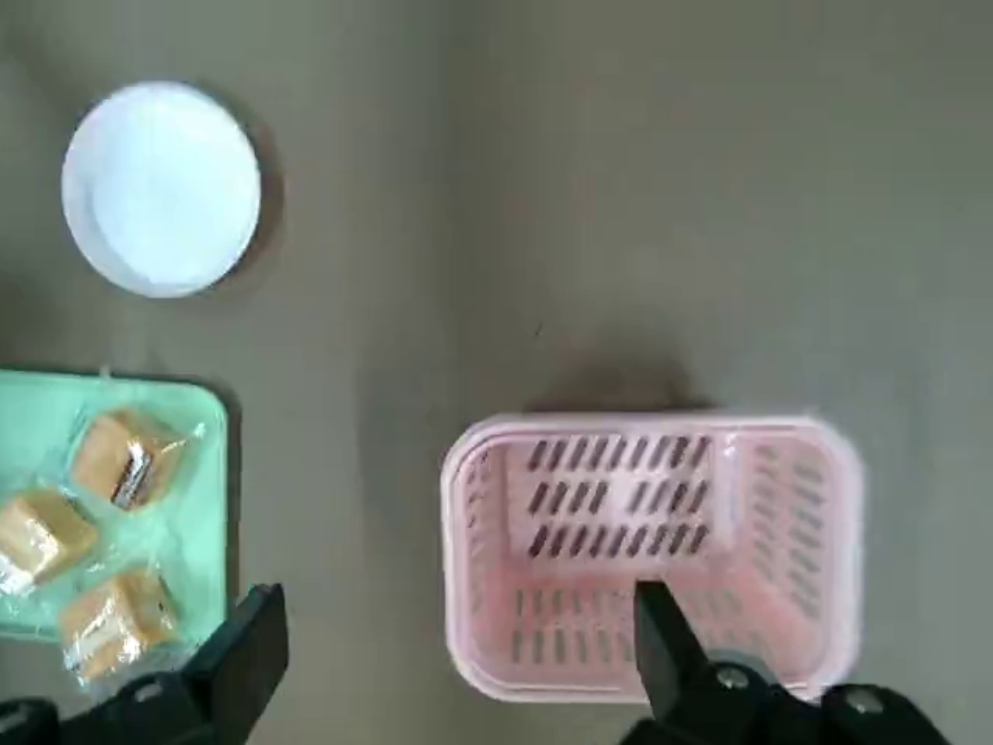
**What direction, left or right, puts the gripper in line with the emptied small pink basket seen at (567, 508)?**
right

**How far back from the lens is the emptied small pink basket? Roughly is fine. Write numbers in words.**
fifty-five centimetres

